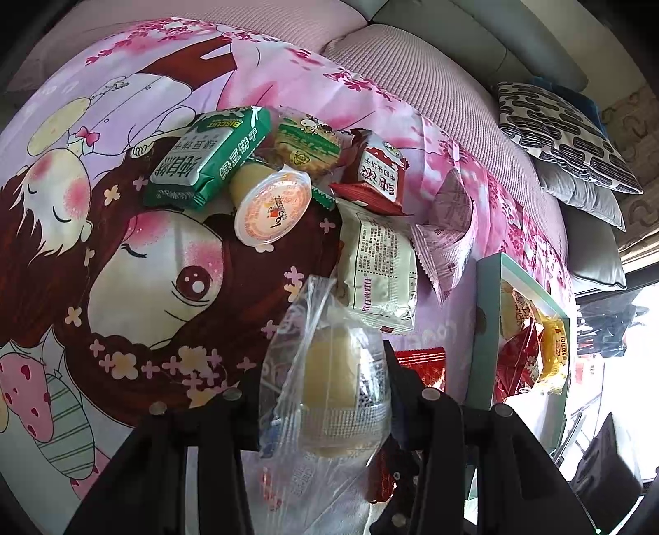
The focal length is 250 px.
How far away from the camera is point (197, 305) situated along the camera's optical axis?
0.119 metres

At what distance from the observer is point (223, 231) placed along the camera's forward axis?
0.436 feet

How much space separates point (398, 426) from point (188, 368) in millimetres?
103

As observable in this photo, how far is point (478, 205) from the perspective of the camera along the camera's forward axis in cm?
24.5

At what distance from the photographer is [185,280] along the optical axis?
0.390 feet

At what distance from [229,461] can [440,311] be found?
6.94 inches

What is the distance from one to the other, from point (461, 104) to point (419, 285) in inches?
14.87

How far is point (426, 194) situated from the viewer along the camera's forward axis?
0.209m

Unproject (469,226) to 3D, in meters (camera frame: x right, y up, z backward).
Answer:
(0.100, 0.041, -0.157)

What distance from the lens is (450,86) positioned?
1.059 ft

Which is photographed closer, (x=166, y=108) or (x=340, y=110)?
(x=166, y=108)

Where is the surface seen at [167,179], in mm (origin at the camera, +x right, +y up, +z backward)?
(-81, 52, -100)

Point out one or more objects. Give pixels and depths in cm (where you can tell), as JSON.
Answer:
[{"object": "small jelly cup", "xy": [274, 208], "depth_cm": 12.5}, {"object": "clear plastic bag", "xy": [325, 370]}]

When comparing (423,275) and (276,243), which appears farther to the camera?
(423,275)

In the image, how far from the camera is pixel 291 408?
3.13 inches

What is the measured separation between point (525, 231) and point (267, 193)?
38.9 centimetres

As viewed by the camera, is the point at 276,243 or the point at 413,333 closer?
the point at 276,243

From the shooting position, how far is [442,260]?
0.519ft
